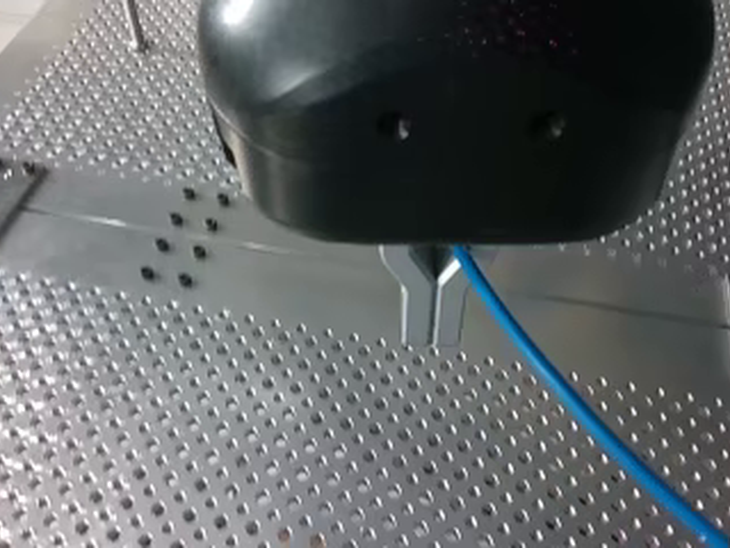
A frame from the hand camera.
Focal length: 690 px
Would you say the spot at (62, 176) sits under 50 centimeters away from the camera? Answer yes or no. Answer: no
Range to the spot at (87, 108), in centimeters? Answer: 66.7
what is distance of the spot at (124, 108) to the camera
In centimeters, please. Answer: 66.8
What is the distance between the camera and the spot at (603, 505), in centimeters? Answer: 43.0
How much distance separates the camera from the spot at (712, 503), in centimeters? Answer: 43.3
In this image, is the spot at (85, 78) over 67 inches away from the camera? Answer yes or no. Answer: no
